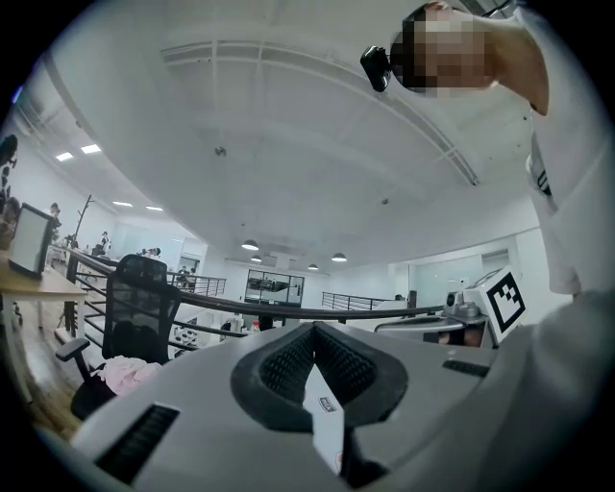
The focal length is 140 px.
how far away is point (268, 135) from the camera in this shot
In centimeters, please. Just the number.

209.6

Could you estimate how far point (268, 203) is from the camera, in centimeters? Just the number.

406.7

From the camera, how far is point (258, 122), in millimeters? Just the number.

1858

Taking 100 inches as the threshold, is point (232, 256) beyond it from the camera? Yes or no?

Yes

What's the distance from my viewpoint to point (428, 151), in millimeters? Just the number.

1830

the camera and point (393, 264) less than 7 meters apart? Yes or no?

Yes

